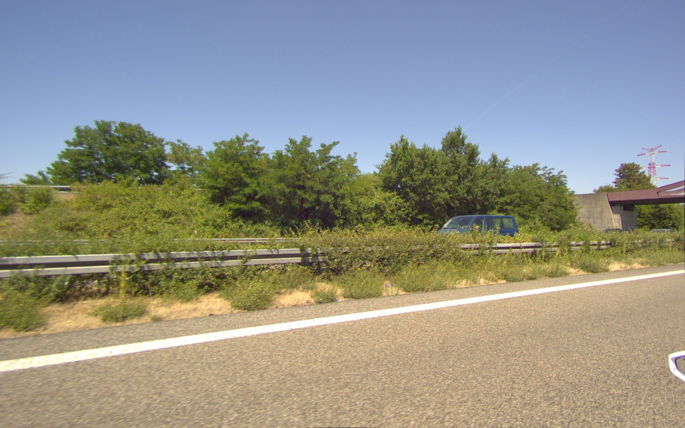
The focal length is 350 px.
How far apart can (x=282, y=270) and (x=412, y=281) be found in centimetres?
281

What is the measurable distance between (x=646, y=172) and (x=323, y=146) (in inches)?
3207

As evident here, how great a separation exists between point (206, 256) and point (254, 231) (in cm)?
2452

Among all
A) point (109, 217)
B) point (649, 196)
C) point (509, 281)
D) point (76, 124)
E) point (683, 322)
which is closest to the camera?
point (683, 322)

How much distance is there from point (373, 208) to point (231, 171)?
49.5 feet

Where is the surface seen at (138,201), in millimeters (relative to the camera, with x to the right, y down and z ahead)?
(-17351, -1246, 29573)

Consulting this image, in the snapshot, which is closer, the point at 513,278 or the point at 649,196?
the point at 513,278

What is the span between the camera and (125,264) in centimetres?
613

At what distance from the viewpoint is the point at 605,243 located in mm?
14483

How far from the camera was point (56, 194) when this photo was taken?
2881 centimetres

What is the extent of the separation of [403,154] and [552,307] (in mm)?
37333

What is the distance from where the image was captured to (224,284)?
268 inches

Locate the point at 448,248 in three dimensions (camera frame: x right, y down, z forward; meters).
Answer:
(2.89, 0.86, 9.83)

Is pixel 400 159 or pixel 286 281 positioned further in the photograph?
pixel 400 159

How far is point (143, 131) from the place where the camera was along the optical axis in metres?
42.8

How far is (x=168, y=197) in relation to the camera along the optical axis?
1246 inches

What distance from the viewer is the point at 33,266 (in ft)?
18.0

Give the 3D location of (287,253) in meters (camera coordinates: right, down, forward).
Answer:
(-1.26, 0.78, 7.68)

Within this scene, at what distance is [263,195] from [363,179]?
36.4 ft

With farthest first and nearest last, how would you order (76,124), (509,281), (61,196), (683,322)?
1. (76,124)
2. (61,196)
3. (509,281)
4. (683,322)

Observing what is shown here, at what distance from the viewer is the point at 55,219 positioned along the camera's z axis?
26139 millimetres

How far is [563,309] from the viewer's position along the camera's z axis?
19.4ft

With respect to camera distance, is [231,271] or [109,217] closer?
[231,271]
